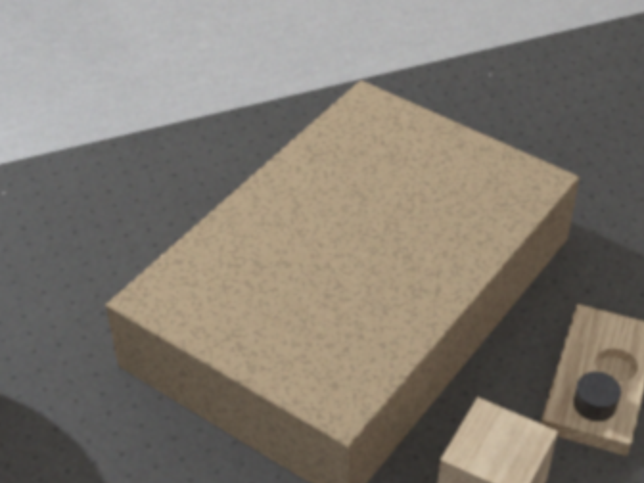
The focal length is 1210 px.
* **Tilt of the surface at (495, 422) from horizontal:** 0 degrees
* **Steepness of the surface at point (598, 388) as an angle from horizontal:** 0 degrees
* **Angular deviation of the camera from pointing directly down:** 45 degrees
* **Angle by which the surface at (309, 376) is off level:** 0 degrees
